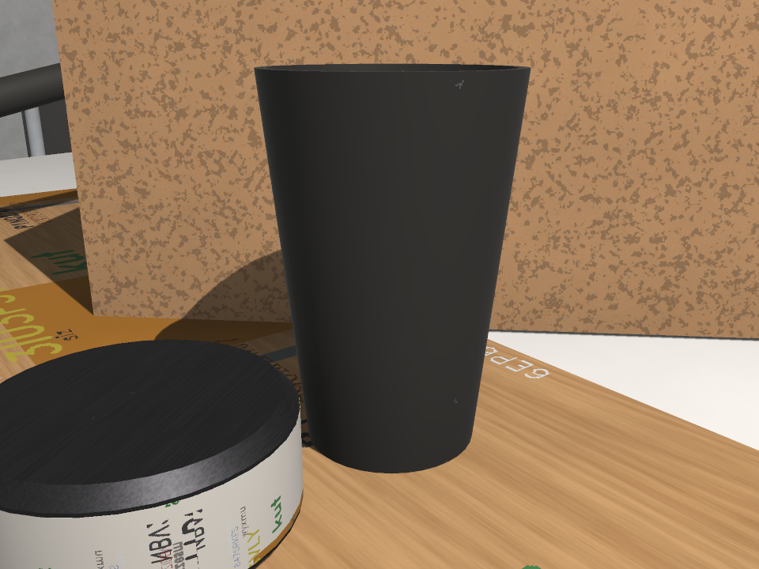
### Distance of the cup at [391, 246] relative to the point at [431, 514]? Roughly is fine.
7cm

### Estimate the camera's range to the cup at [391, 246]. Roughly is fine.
18cm

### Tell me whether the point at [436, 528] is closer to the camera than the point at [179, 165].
yep

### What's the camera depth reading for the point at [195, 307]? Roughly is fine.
33cm

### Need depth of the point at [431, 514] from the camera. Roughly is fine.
20cm

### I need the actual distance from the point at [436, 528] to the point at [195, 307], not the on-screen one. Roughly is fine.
18cm

